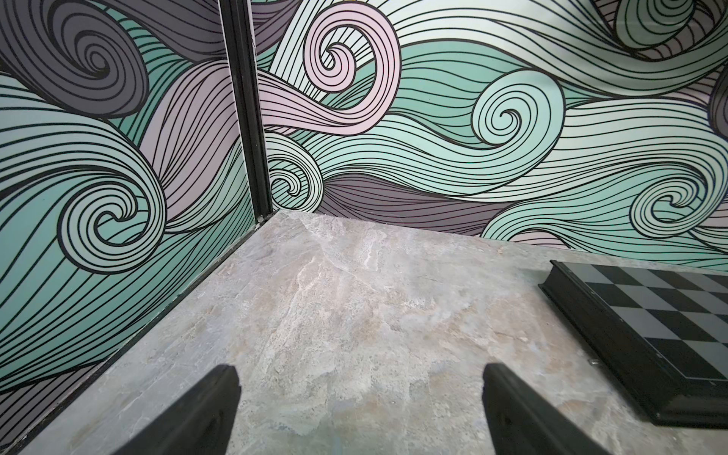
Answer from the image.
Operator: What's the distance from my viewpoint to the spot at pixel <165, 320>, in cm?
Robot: Approx. 31.6 centimetres
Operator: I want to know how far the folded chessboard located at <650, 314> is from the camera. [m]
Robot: Approx. 0.265 metres
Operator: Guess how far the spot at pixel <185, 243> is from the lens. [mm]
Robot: Approx. 357 millimetres
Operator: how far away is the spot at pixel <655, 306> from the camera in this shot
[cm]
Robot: Approx. 27.7 centimetres
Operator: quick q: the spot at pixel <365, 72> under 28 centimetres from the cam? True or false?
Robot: False
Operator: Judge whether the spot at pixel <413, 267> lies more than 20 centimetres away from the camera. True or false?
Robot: True
